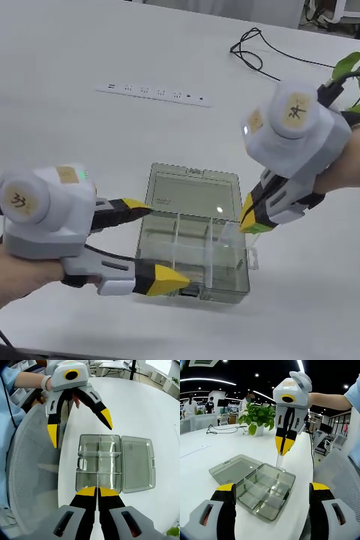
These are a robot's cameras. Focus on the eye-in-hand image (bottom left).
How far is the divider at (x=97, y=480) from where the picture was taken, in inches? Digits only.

9

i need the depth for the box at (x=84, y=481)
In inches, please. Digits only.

9

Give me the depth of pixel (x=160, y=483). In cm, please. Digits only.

18

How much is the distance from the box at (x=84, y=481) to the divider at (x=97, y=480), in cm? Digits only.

4

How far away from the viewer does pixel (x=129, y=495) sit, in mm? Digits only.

195

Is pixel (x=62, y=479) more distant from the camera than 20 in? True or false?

False

